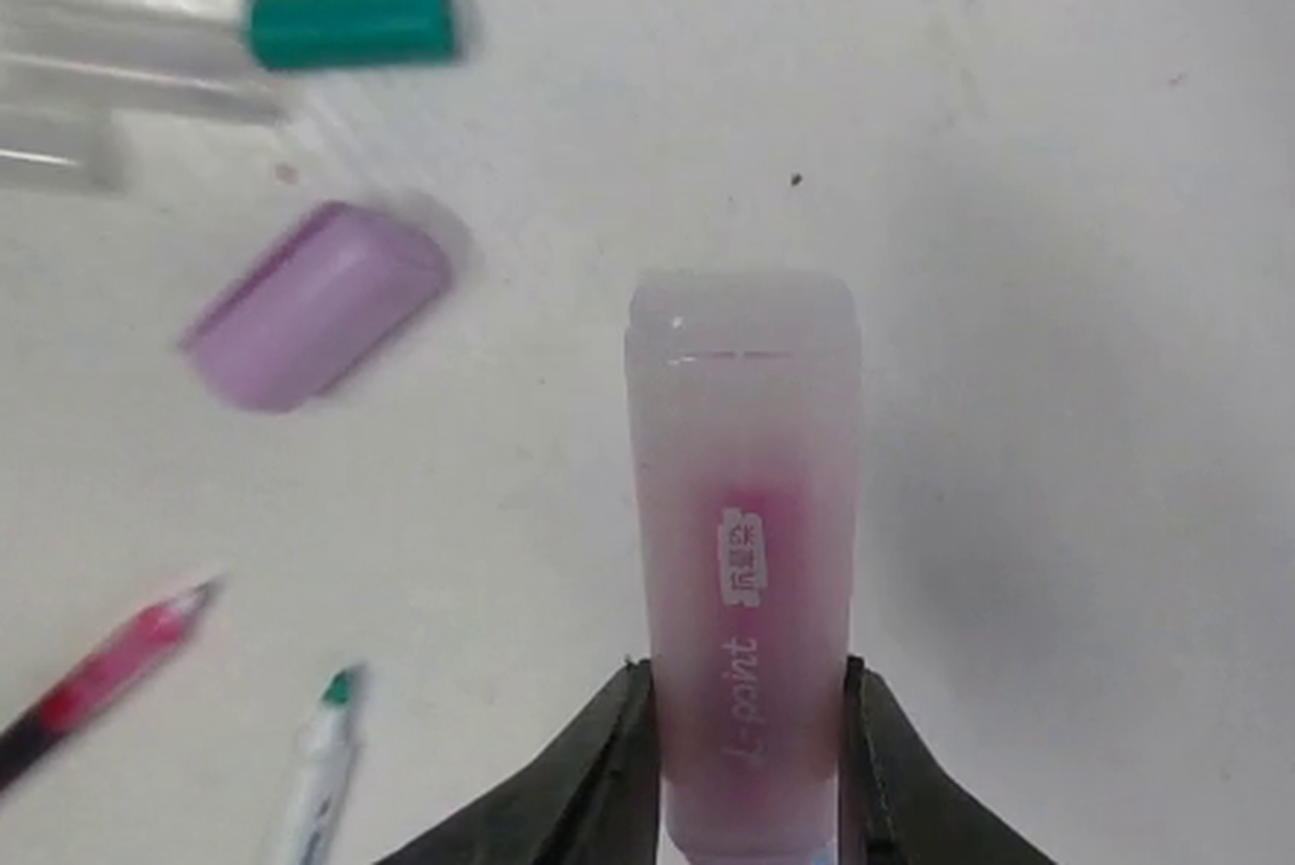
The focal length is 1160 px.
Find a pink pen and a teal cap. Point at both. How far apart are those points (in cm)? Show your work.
Pink pen: pixel (739, 356), depth ≈ 11.2 cm
Teal cap: pixel (335, 24), depth ≈ 17.8 cm
Gap across the image ≈ 9.1 cm
Depth gap = 17.8 - 11.2 = 6.6 cm
Distance = √(gap across the image² + depth gap²) = √(9.1² + 6.6²) = 11.2 cm
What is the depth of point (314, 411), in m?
0.213
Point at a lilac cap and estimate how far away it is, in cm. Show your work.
Pixel: (353, 268)
Edge pixels: (212, 389), (408, 226)
Apparent size = √((408 - 212)² + (389 - 226)²) = 255 px
Actual size ≈ 4.2 cm
Depth = focal length · actual size / apparent size = 1160 · 4.2 / 255 = 19.1 cm
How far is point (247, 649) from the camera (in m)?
0.234
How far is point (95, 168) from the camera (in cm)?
19.1
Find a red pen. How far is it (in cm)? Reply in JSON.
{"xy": [159, 631], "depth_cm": 22.7}
